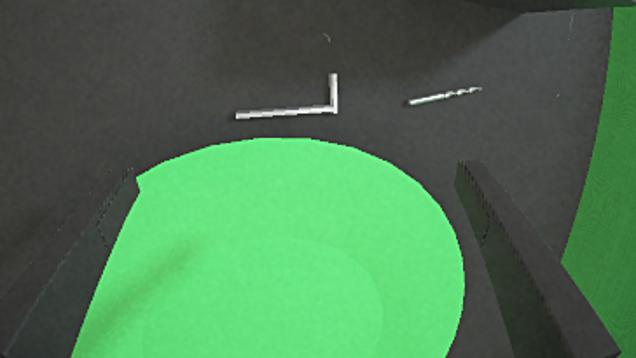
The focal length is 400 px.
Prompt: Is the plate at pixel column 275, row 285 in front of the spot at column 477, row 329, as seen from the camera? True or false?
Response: True.

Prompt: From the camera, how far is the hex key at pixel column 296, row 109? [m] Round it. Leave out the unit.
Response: 0.19

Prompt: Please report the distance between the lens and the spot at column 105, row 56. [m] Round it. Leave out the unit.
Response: 0.15

